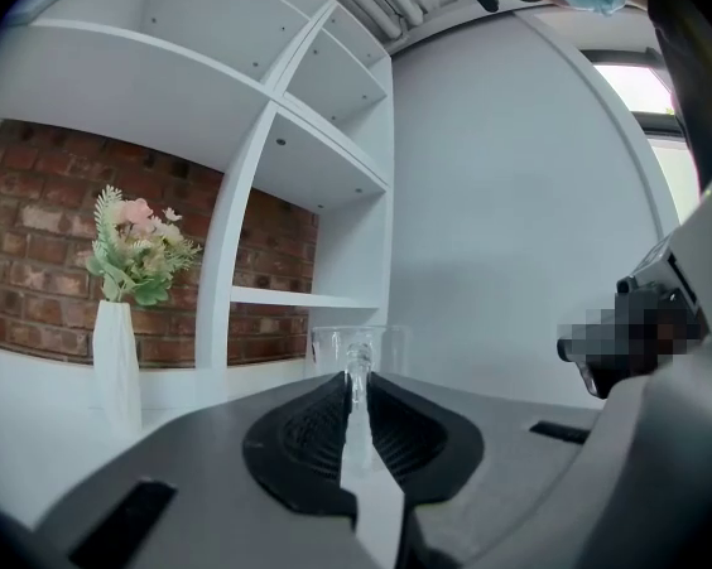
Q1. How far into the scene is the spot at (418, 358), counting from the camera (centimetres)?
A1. Around 64.4 centimetres.

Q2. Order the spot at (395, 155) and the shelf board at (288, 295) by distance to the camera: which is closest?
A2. The shelf board at (288, 295).

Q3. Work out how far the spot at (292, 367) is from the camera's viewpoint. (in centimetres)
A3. Around 47.0 centimetres.

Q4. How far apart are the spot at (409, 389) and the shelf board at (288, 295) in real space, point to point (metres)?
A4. Around 0.175 metres.

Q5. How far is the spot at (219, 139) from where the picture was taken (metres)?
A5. Around 0.237 metres.

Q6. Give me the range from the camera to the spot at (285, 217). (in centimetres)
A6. Around 53.8 centimetres.

